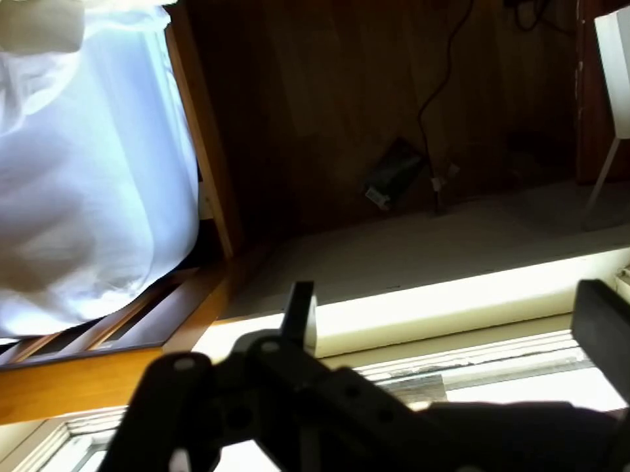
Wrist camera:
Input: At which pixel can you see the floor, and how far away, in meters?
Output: <322, 99>, 1.3 m
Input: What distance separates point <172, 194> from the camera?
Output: That's 0.8 m.
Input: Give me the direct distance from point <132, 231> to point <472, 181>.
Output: Looks like 0.9 m.
